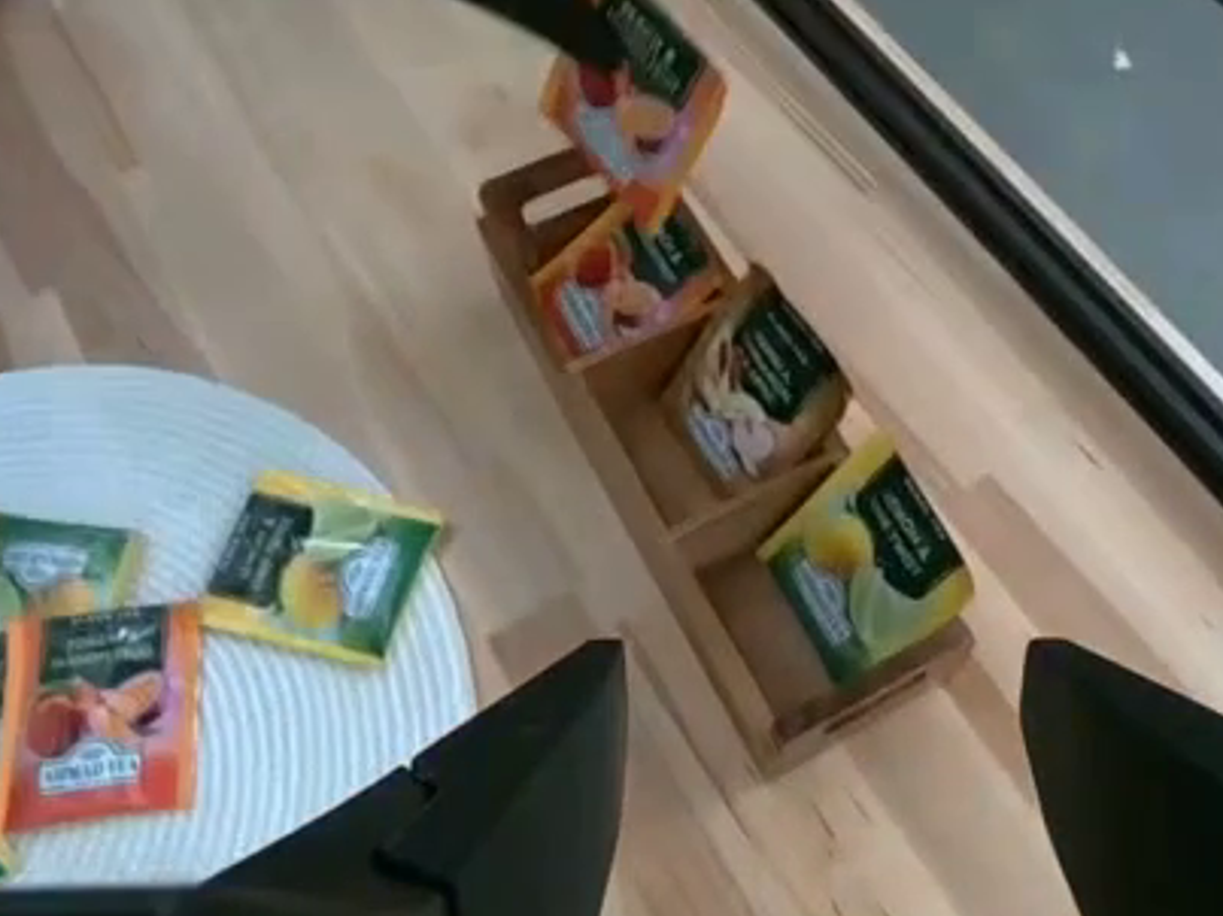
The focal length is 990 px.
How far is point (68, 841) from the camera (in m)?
0.333
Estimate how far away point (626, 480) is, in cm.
34.8
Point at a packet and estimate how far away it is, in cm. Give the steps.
Position in the image: (101, 687)
Opposite edges: (94, 614), (94, 817)
Size in the image = 817 - 614 = 203 px
Actual size: about 7.4 cm
Distance from the camera = focal length * actual size / size in the image = 990 * 7.4 / 203 = 36.1 cm
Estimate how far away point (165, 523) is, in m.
0.383
